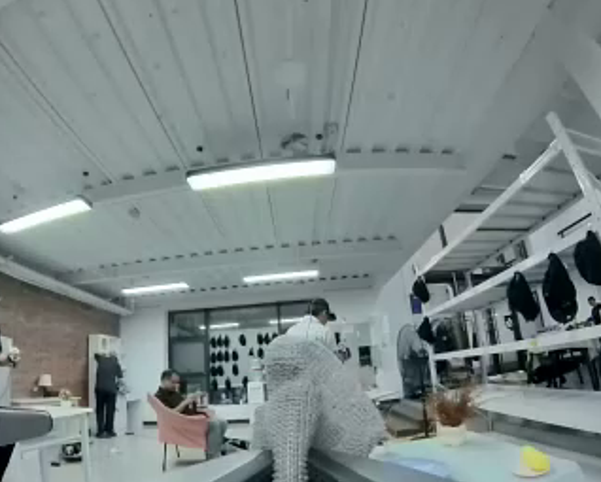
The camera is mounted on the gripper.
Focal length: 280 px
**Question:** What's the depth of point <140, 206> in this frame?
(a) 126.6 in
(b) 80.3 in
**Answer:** a

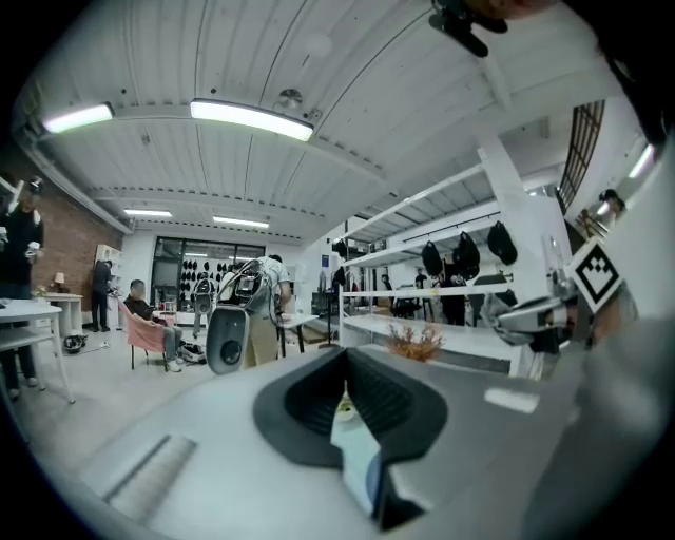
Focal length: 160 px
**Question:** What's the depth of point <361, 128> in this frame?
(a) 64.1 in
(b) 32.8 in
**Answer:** a

